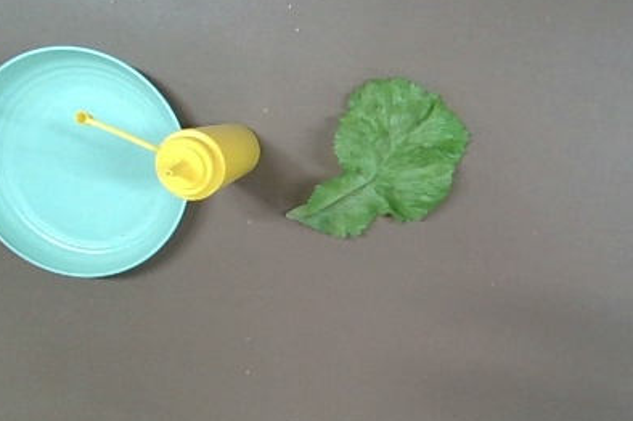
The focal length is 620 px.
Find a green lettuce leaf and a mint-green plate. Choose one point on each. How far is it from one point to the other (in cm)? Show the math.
Green lettuce leaf: at (399, 143), depth ≈ 54.4 cm
Mint-green plate: at (71, 195), depth ≈ 55.7 cm
Difference in the image plane ≈ 29.8 cm
Depth difference = 55.7 - 54.4 = 1.3 cm
Distance = √(difference in the image plane² + depth difference²) = √(29.8² + 1.3²) = 29.8 cm
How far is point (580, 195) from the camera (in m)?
0.561
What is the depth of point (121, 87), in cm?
53.3
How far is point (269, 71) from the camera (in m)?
0.538
